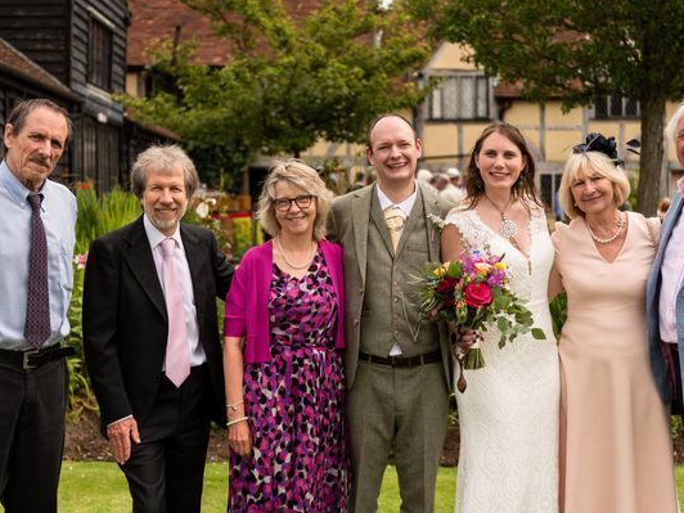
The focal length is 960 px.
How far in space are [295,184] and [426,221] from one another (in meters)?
0.76

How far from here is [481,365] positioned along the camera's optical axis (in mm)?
4644

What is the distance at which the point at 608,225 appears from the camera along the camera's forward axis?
484 centimetres

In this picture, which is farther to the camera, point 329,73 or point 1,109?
point 329,73

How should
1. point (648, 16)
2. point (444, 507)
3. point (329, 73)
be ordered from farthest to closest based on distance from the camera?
point (329, 73) → point (648, 16) → point (444, 507)

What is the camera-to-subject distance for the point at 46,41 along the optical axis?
62.7 ft

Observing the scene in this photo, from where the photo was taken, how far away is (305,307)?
4.52m

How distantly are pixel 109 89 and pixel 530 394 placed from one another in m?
19.5

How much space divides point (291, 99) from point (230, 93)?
1.39m

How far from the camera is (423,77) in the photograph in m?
26.7

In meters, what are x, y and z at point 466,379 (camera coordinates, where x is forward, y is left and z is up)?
(4.85, -0.63, -0.63)

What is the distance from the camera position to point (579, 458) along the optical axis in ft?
15.6

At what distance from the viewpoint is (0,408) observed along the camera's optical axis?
4073mm

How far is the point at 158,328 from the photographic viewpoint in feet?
14.3

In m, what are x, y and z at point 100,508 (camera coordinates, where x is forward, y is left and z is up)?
(6.46, 1.61, -1.69)

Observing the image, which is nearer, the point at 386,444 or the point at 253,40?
the point at 386,444

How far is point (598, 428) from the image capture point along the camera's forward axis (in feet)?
15.5

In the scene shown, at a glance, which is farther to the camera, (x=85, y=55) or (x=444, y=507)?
(x=85, y=55)

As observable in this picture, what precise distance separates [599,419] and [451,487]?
8.11 feet

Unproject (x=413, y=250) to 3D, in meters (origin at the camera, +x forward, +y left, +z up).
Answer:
(4.82, -0.36, 0.03)

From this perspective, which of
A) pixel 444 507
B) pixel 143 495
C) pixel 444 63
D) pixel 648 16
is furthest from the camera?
pixel 444 63

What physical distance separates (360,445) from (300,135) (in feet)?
55.6

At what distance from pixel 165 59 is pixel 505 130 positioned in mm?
18542
